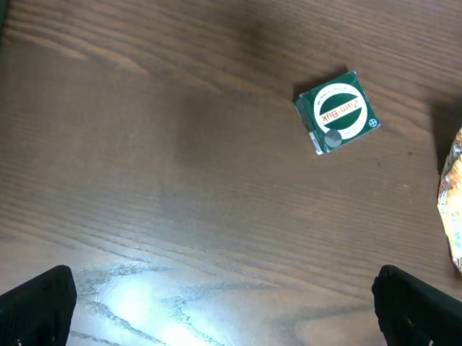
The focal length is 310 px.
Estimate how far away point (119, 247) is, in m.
0.30
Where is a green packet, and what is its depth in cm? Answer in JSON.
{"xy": [333, 107], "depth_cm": 30.6}
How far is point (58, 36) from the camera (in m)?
0.30
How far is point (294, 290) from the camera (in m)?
0.31
